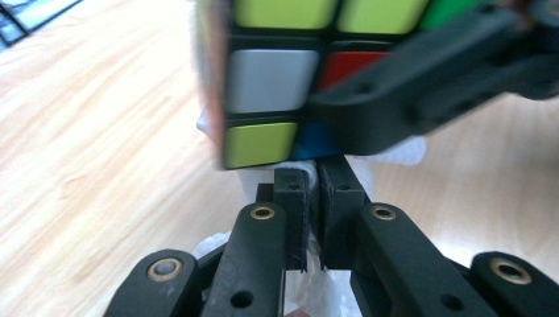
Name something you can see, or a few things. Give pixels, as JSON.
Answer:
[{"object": "white wipe", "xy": [401, 151]}]

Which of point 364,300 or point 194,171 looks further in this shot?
point 194,171

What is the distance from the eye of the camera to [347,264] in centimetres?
8.1

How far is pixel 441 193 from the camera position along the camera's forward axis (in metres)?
0.197

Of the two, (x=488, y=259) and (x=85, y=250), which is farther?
(x=85, y=250)

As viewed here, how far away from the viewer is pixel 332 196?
75mm

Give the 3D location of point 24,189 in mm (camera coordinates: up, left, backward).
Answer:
(-22, 184, -205)

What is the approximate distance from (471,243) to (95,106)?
30.5cm

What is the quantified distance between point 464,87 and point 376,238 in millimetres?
36

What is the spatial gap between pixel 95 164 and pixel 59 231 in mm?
52

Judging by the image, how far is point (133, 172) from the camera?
210mm

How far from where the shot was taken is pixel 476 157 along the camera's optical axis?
21.2cm

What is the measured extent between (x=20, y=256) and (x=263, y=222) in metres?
0.200

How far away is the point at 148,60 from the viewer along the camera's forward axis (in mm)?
277

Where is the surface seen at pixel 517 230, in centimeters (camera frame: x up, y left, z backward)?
(-4.6, -15.3, -18.3)

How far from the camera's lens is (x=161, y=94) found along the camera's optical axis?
0.252 meters

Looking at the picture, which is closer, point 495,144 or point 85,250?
point 85,250

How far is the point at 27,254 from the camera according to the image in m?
0.180
